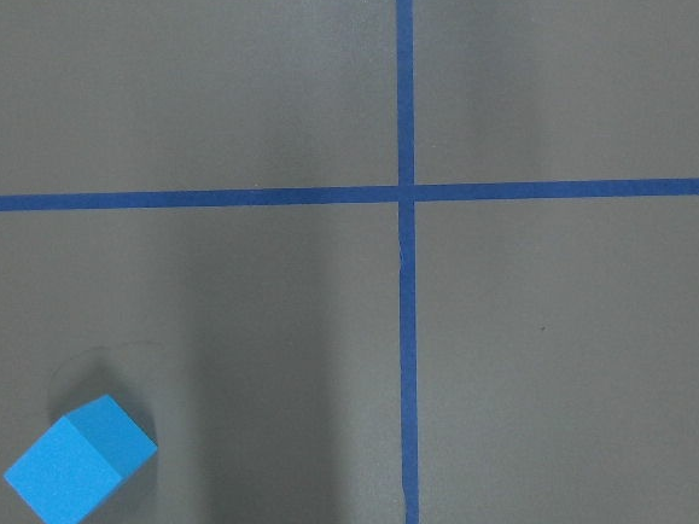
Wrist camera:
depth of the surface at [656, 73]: 32.9 cm
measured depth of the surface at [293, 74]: 34.5 cm
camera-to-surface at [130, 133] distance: 35.4 cm
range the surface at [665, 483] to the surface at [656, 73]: 24.8 cm
